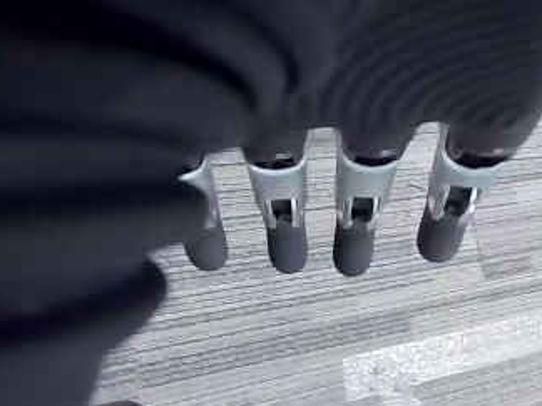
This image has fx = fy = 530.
sensor-to-point 507,243 distance	68.5 centimeters
point 271,333 distance from viewpoint	56.8 centimeters
point 492,274 rearward offset from point 141,136	61.0 centimeters
Distance (point 301,329, point 507,243)	30.8 centimeters
est. distance point 492,274 to point 271,333	30.7 centimeters
